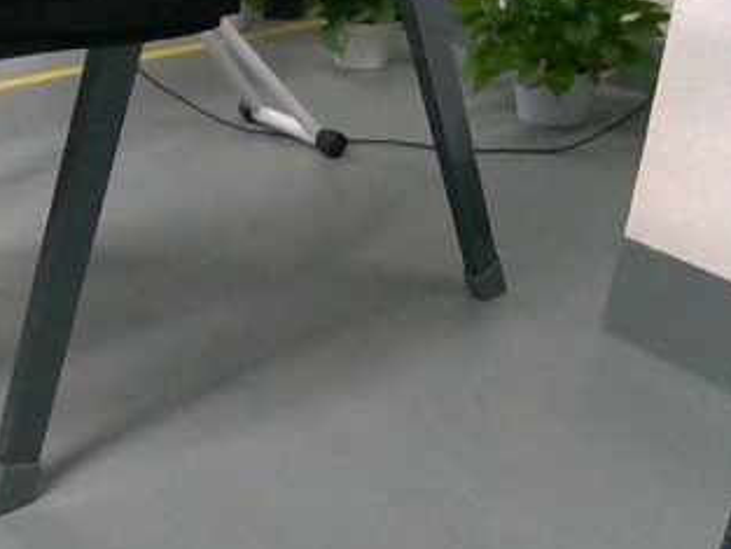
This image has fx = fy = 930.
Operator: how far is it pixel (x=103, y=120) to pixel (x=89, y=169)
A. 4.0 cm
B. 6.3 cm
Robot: A
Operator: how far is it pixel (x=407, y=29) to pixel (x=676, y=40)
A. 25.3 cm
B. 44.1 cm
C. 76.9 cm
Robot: A
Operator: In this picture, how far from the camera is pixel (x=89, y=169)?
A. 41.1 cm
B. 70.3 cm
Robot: B
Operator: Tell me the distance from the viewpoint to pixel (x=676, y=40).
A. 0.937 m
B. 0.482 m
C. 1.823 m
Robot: A
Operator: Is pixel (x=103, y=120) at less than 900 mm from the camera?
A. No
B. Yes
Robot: B
